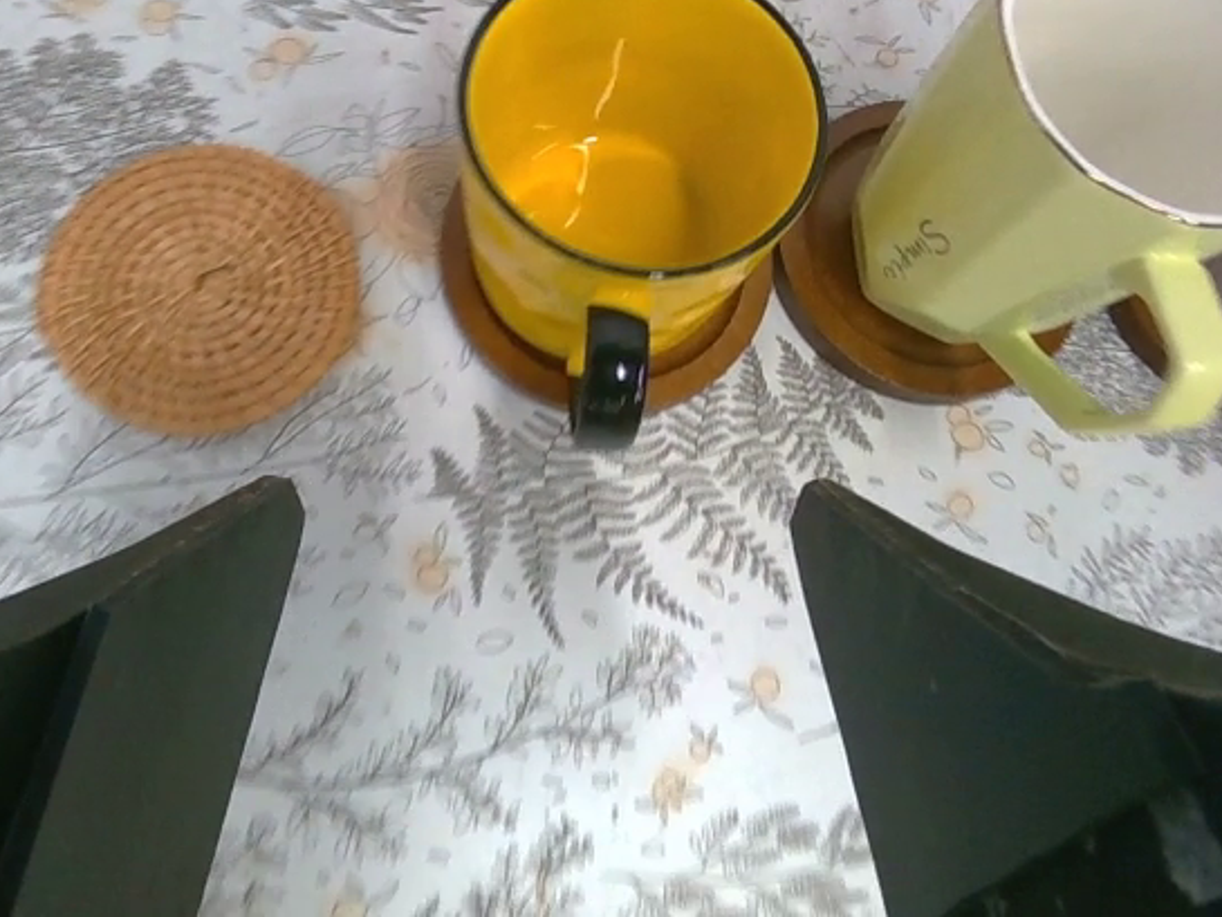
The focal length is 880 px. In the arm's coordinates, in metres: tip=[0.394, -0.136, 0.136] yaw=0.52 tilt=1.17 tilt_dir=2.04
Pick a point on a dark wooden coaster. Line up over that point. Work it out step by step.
Dark wooden coaster: pixel (862, 339)
Going straight down, the gripper lands at: (506, 567)
Offset right in the image: about 0.114 m
Offset up in the image: about 0.072 m
Image right, in the arm's axes = (cos(yaw), sin(yaw)) = (cos(0.52), sin(0.52)) = (0.868, 0.497)
Image up, in the arm's axes = (-sin(yaw), cos(yaw)) = (-0.497, 0.868)
Move = offset right * image right + offset up * image up = 0.114 * (0.868, 0.497) + 0.072 * (-0.497, 0.868) = (0.063, 0.119) m
Target = tip + move = (0.394, -0.136) + (0.063, 0.119) = (0.457, -0.017) m
Length of the move = sqrt(0.063^2 + 0.119^2) = 0.135 m
Already lined up (within 0.02 m)? 0.135 >= 0.02, so no
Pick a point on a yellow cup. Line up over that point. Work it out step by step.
Yellow cup: pixel (642, 104)
Going straight down, the gripper lands at: (506, 567)
Offset right in the image: about 0.037 m
Offset up in the image: about 0.135 m
Image right, in the arm's axes = (cos(yaw), sin(yaw)) = (cos(0.52), sin(0.52)) = (0.868, 0.497)
Image up, in the arm's axes = (-sin(yaw), cos(yaw)) = (-0.497, 0.868)
Move = offset right * image right + offset up * image up = 0.037 * (0.868, 0.497) + 0.135 * (-0.497, 0.868) = (-0.035, 0.136) m
Target = tip + move = (0.394, -0.136) + (-0.035, 0.136) = (0.359, 0.000) m
Length of the move = sqrt((-0.035)^2 + 0.136^2) = 0.140 m
Already lined up (within 0.02 m)? 0.140 >= 0.02, so no
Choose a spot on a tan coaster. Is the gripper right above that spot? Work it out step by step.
Tan coaster: pixel (198, 294)
Going straight down, the gripper lands at: (506, 567)
Offset right in the image: about -0.098 m
Offset up in the image: about 0.083 m
Image right, in the arm's axes = (cos(yaw), sin(yaw)) = (cos(0.52), sin(0.52)) = (0.868, 0.497)
Image up, in the arm's axes = (-sin(yaw), cos(yaw)) = (-0.497, 0.868)
Move = offset right * image right + offset up * image up = -0.098 * (0.868, 0.497) + 0.083 * (-0.497, 0.868) = (-0.126, 0.023) m
Target = tip + move = (0.394, -0.136) + (-0.126, 0.023) = (0.268, -0.113) m
Length of the move = sqrt((-0.126)^2 + 0.023^2) = 0.128 m
Lined up (within 0.02 m)? 0.128 >= 0.02, so no
